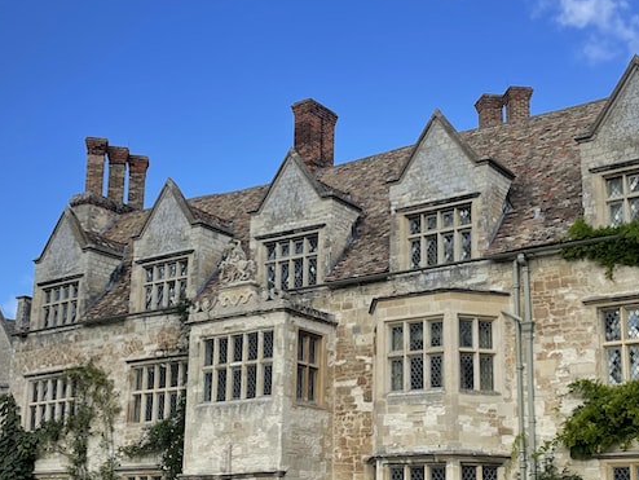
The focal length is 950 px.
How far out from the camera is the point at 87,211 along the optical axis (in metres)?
31.6

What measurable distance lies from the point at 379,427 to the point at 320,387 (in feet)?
7.65

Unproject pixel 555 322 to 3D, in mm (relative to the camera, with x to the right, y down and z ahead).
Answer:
(4809, 1691, 19287)

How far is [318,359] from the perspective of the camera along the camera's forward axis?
22.1 meters

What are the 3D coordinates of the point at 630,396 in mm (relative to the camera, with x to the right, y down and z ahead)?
(5821, 2932, 17629)

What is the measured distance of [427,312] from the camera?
1995 cm

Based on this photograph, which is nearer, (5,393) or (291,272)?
(291,272)

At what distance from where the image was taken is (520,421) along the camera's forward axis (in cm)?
1905

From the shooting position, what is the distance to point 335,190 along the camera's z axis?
81.1 feet

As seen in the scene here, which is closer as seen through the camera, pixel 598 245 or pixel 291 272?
pixel 598 245

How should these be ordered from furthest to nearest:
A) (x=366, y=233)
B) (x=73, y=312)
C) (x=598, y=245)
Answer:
(x=73, y=312), (x=366, y=233), (x=598, y=245)

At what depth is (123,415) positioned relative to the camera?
25.9 metres

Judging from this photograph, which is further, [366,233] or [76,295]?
[76,295]

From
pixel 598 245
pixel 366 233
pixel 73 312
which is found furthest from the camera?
pixel 73 312

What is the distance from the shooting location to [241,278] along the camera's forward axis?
75.7 feet

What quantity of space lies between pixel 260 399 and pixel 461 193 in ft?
21.1

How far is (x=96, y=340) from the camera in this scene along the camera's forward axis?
90.1ft

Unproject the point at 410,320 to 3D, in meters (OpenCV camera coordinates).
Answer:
(1.94, 1.72, 20.23)

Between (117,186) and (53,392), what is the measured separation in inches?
309

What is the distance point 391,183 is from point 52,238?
1246 centimetres

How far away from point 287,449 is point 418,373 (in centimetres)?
330

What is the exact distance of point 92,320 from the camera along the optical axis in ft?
90.0

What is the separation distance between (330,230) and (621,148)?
7.39 metres
